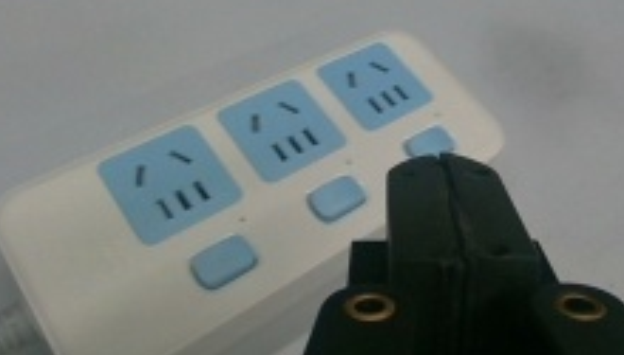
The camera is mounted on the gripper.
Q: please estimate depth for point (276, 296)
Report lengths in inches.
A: 7.4 inches
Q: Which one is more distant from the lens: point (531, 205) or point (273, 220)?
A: Point (531, 205)
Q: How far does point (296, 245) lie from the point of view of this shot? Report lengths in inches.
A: 7.7 inches
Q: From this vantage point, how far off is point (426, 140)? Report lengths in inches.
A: 8.7 inches
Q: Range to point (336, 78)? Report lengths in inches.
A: 9.1 inches
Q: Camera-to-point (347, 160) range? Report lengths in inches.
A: 8.4 inches
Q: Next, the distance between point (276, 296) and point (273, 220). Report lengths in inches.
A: 1.0 inches
